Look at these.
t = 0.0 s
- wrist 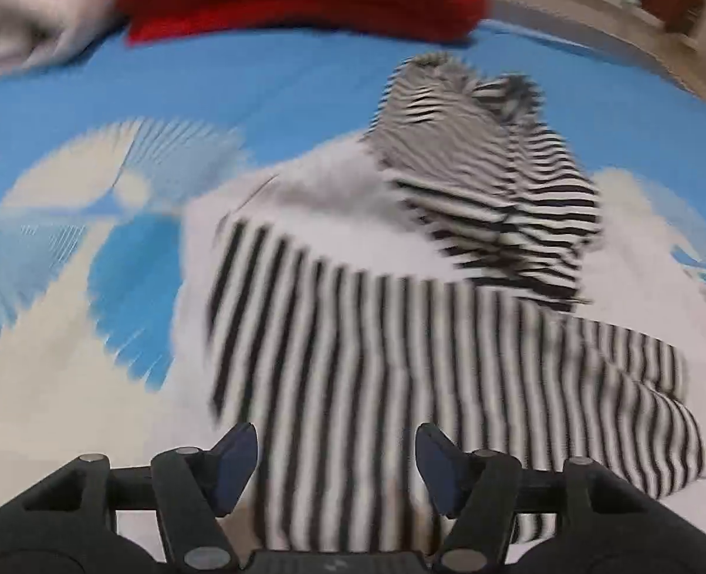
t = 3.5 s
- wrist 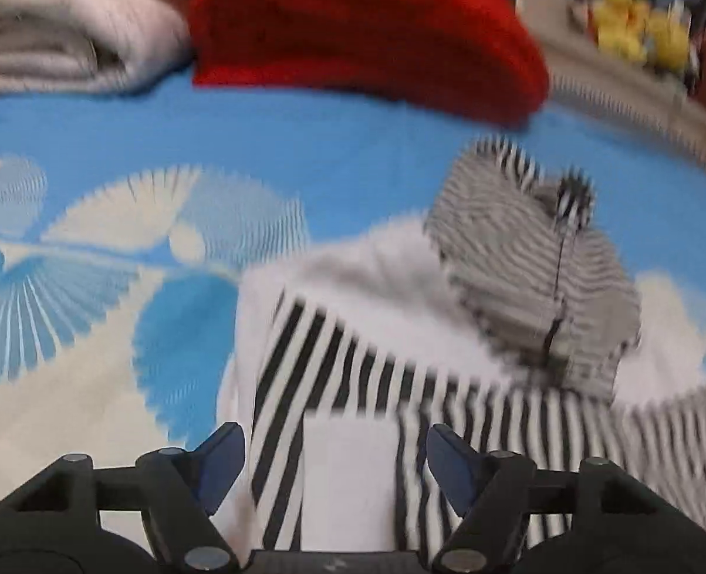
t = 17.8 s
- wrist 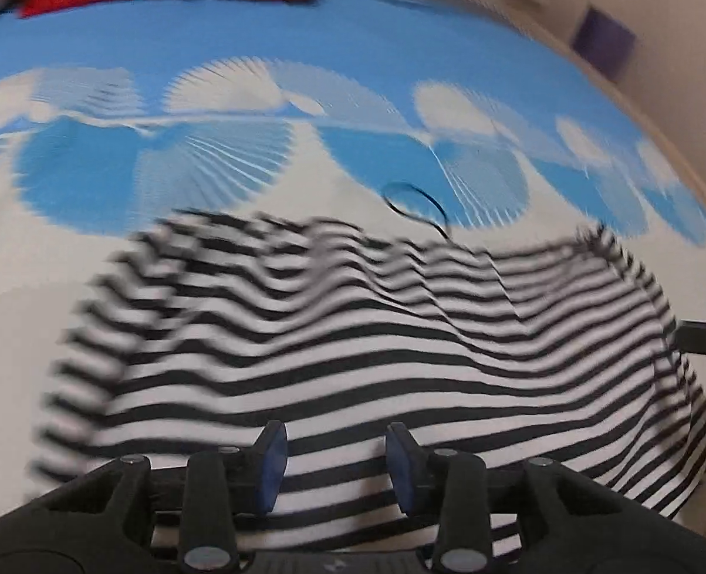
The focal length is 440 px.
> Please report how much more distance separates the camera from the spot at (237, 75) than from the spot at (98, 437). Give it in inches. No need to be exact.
roughly 10 in
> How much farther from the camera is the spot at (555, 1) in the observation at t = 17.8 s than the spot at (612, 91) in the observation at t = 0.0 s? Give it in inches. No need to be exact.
21 in
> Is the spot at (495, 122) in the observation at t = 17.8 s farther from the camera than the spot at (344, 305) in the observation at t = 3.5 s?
yes
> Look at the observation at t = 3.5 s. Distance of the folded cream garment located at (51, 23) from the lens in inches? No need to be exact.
roughly 18 in
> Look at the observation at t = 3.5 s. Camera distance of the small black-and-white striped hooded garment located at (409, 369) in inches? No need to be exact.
roughly 12 in
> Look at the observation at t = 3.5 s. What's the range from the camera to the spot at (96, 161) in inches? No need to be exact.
roughly 17 in
